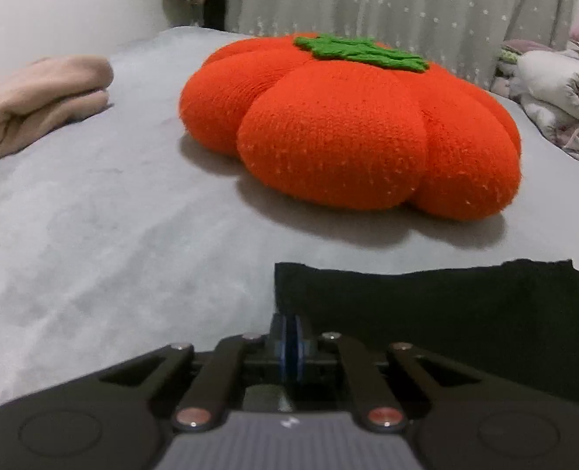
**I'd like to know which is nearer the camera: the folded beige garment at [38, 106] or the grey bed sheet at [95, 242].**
the grey bed sheet

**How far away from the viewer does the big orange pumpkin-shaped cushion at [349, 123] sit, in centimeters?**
20.3 cm

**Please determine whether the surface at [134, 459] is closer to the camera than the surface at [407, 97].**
yes

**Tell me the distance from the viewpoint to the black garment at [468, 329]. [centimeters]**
16.8 cm

